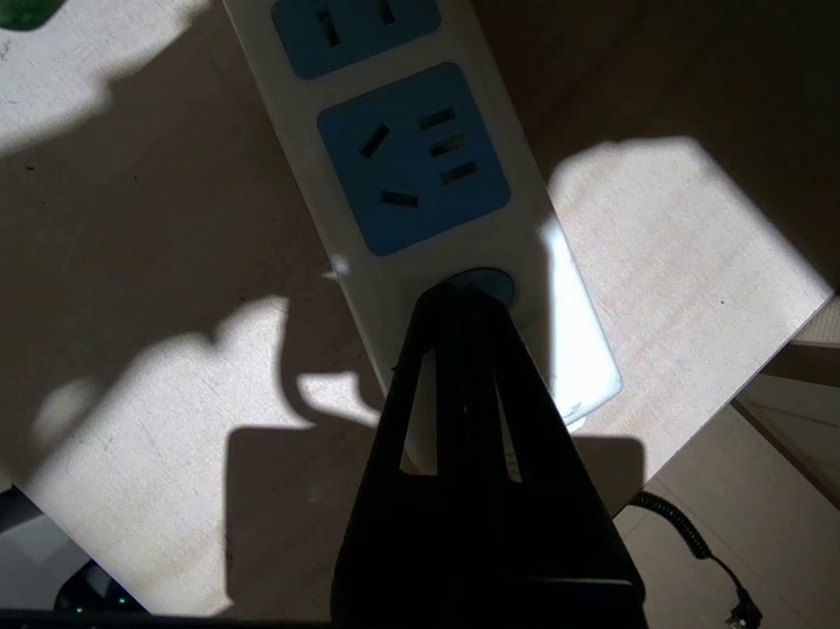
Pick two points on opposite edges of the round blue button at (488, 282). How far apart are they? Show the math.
Physical size: about 1.3 cm
Opposite edges: (460, 272), (515, 293)
Size in pixels = sqrt((515 - 460)^2 + (293 - 272)^2) = 59 px
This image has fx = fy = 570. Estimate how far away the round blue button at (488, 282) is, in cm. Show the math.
Distance from the camera = focal length * physical size / size in pixels = 570 * 1.3 / 59 = 12.6 cm
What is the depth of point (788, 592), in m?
0.99
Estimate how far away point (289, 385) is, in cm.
17.3
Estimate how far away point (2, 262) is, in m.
0.16
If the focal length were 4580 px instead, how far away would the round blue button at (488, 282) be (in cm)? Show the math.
Distance from the camera = focal length * physical size / size in pixels = 4580 * 1.3 / 59 = 100.9 cm
